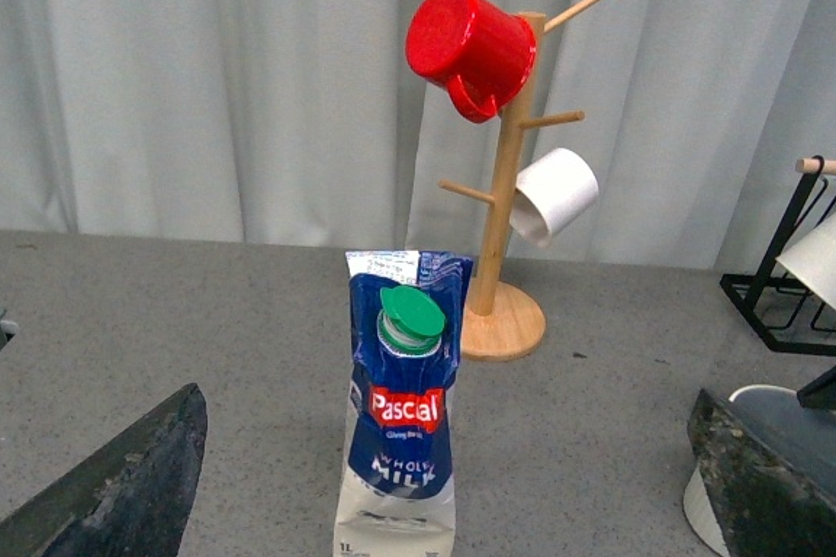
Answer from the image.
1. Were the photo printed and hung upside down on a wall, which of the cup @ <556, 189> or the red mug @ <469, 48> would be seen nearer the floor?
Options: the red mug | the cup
the red mug
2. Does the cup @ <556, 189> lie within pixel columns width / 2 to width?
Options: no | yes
yes
